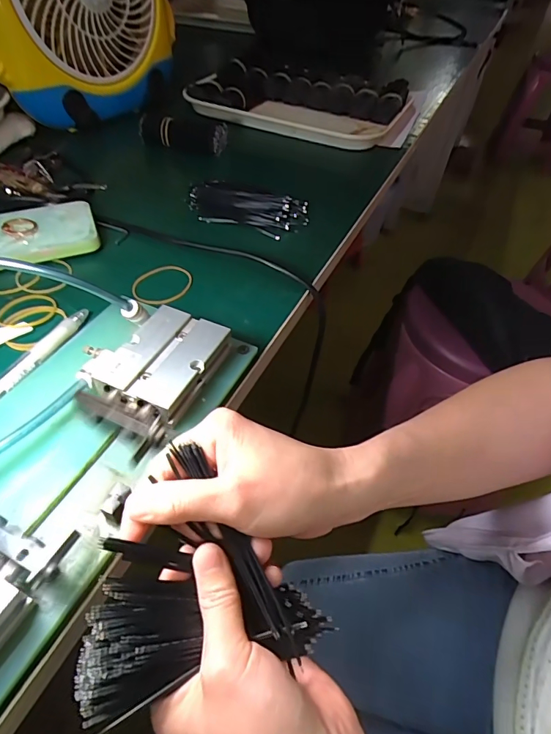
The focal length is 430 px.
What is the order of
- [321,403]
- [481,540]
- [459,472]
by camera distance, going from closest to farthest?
[459,472] → [481,540] → [321,403]

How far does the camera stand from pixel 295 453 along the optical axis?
0.217 m

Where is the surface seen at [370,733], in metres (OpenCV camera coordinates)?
(0.089, 0.346, 0.408)

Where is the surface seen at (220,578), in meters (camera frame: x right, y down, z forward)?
(-0.026, 0.099, 0.203)

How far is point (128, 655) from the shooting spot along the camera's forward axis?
7.26 inches

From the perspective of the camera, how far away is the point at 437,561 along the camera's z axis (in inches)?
16.89

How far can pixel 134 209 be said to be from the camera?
1.474 ft

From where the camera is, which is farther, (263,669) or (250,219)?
(250,219)

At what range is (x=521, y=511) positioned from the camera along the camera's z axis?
1.095 feet

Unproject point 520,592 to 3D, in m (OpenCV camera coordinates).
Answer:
(0.207, 0.191, 0.366)

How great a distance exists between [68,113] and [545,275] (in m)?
1.632

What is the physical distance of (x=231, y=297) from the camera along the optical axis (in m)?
0.355

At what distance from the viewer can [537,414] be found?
273mm

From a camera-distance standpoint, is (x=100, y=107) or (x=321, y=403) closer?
(x=100, y=107)

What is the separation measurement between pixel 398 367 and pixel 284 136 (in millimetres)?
409

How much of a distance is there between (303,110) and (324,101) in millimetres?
33

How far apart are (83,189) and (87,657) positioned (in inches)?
16.49

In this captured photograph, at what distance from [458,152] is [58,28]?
206.3 cm

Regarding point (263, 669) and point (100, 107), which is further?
point (100, 107)

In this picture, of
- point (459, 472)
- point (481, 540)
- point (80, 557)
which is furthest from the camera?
point (481, 540)

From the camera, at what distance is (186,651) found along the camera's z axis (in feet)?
0.633

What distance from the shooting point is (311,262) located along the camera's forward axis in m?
0.395

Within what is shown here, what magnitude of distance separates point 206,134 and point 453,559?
1.760 feet
